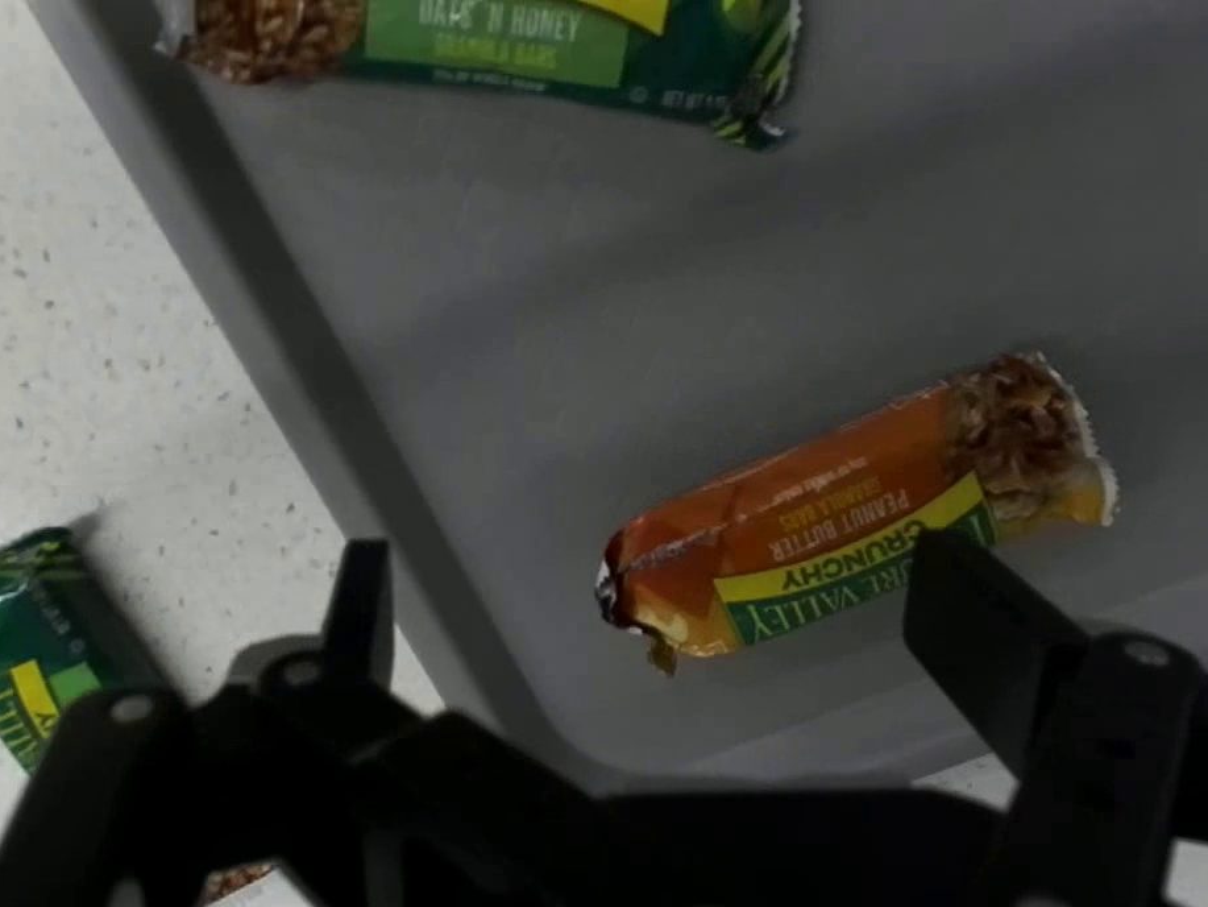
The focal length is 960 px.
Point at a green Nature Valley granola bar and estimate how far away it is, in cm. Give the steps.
Pixel: (686, 61)
Endpoints: (216, 74), (789, 74)
Span in the image = 789 - 216 = 573 px
Actual span ≈ 12.5 cm
Depth = focal length × actual span / span in the image = 960 × 12.5 / 573 = 20.9 cm
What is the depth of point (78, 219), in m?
0.235
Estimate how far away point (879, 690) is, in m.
0.283
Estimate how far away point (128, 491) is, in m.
0.264
